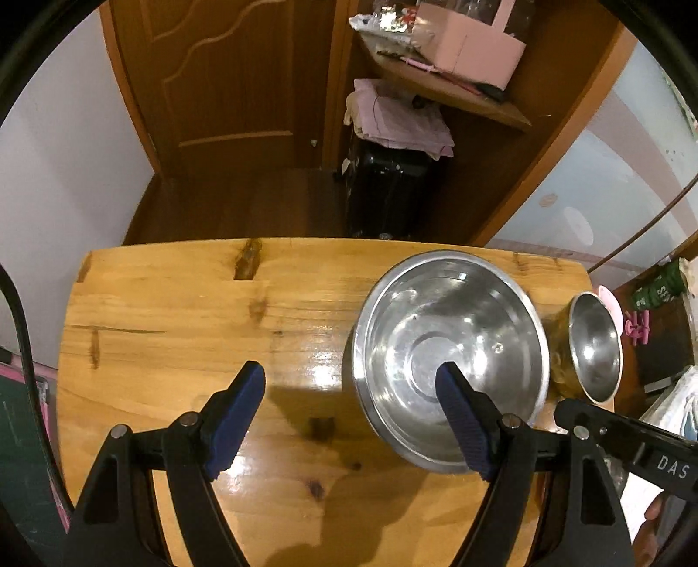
(1) What's the camera depth reading for the surface at (456, 217)?
Solution: Maybe 70.0cm.
(2) What's the 3D distance the surface at (343, 504) to the surface at (553, 210)?
Solution: About 75.2cm.
(3) Give me the depth of the surface at (174, 220).
Solution: It's roughly 97.5cm from the lens.
(4) What's farther from the viewpoint: the surface at (553, 210) or the surface at (171, 412)?
Solution: the surface at (553, 210)
(5) Work out how far the surface at (395, 82) is from the camera's viewpoint.
Solution: It's roughly 34.7cm from the lens.
